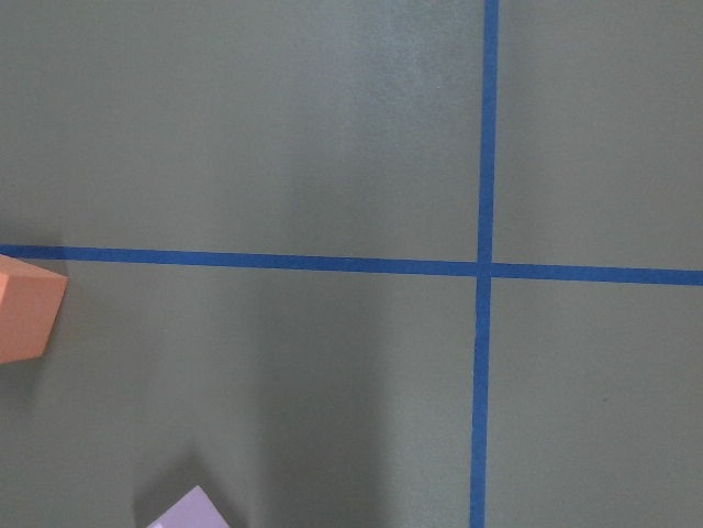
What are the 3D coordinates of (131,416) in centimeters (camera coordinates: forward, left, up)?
(37.4, 16.3, -11.4)

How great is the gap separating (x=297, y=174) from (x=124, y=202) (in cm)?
13.4

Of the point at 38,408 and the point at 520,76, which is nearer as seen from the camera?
the point at 520,76

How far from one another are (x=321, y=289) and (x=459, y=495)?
171 millimetres

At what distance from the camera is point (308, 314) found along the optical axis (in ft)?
1.197

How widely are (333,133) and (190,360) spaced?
196 millimetres

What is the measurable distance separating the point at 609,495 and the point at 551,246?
0.560ft

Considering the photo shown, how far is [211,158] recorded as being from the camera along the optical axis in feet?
1.239

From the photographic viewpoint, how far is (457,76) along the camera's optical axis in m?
0.362

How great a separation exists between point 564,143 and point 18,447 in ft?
1.503

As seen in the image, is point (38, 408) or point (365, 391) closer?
point (365, 391)

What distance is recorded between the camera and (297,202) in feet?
1.212

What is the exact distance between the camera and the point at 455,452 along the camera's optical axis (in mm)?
350

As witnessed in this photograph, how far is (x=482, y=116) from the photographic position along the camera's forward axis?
0.358 m

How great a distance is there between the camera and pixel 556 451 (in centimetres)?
34.3

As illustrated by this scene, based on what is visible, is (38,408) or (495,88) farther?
(38,408)

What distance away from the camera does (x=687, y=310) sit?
0.339 metres

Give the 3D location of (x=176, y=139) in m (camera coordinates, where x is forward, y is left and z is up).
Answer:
(0.381, 0.132, 0.092)

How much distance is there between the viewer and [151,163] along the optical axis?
0.382 metres

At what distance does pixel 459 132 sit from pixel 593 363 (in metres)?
0.184

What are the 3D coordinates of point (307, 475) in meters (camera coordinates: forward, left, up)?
(0.359, 0.032, -0.151)
